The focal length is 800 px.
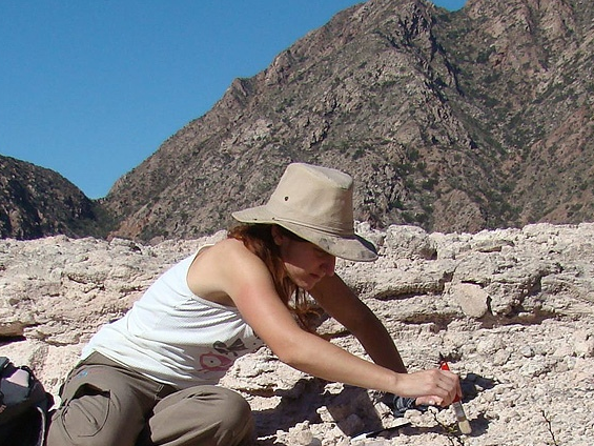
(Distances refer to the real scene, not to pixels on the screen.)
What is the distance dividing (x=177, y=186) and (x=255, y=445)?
34.2m

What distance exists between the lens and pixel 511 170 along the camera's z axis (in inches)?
1290

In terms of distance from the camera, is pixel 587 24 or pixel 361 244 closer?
pixel 361 244

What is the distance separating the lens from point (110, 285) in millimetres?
4525

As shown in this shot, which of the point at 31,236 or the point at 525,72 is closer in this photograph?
the point at 31,236

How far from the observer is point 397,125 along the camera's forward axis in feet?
119

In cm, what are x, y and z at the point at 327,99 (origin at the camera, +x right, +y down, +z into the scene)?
(148, -612, 3997)

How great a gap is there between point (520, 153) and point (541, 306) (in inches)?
1221

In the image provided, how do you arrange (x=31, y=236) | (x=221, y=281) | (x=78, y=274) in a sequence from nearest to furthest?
(x=221, y=281) → (x=78, y=274) → (x=31, y=236)

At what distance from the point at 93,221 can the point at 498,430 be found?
3027 cm

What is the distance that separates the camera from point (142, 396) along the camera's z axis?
3.41m

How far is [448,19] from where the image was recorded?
4939 centimetres

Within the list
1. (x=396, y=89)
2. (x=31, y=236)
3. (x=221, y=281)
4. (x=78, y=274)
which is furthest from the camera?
(x=396, y=89)

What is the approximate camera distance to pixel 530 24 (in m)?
44.8

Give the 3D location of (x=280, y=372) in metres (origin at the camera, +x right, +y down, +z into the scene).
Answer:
(-0.09, 0.77, 4.13)

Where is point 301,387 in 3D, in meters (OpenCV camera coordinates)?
(0.02, 0.84, 4.09)

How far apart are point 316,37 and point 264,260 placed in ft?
161

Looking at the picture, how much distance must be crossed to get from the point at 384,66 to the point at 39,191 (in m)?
20.1

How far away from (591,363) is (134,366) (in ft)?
6.93

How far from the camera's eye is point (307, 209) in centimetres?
310

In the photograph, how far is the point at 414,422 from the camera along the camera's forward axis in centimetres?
359

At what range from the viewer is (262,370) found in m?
4.15

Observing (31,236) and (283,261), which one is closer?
(283,261)
